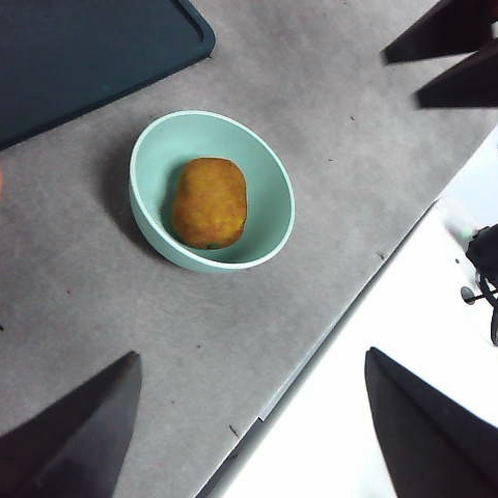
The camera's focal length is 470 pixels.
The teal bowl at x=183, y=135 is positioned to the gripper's left.
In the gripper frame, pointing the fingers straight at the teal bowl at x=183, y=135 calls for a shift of 5.4 cm left and 2.8 cm up.
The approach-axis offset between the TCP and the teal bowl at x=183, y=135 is 25.0 cm.
